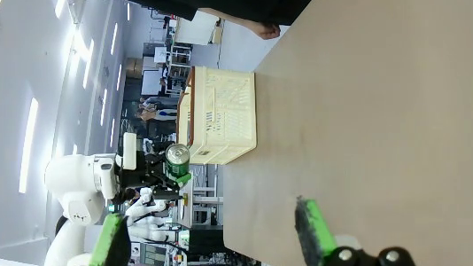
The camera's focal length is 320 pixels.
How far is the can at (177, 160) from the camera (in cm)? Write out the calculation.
Real size ~ 4.9 cm
Edge pixels: (166, 160), (189, 160)
Size in pixels = 189 - 166 = 23 px
Depth = focal length * real size / size in pixels = 320 * 4.9 / 23 = 68.2 cm
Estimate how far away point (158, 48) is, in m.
5.319
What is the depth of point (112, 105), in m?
5.147
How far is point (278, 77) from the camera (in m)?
0.841
